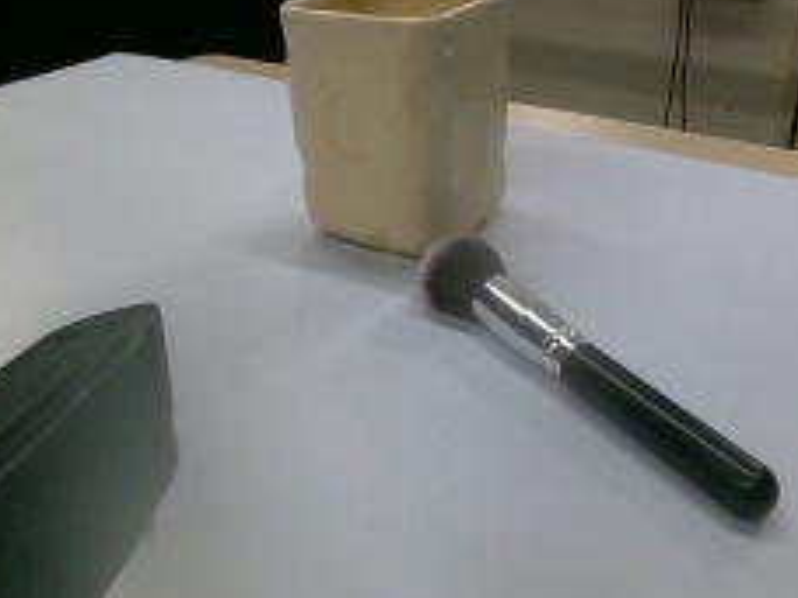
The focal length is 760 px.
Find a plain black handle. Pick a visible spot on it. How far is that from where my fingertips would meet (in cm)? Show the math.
Where the fingertips would meet: pixel (531, 322), depth: about 11.2 cm
Plain black handle: pixel (705, 459), depth: about 22.0 cm
Ahead = object depth - fingertip depth = 22.0 - 11.2 = 10.8 cm
Right of the fingertips: about 5.9 cm
Down from the fingertips: about 4.6 cm
Straight-line distance = sqrt(ahead^2 + right^2 + down^2) = sqrt(10.8^2 + 5.9^2 + 4.6^2) = 13.1 cm
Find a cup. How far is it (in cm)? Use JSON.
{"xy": [397, 43], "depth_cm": 29.5}
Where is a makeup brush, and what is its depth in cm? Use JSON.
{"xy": [463, 278], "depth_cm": 29.9}
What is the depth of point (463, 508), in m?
0.223
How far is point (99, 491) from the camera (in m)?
0.069
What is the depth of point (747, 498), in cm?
21.1
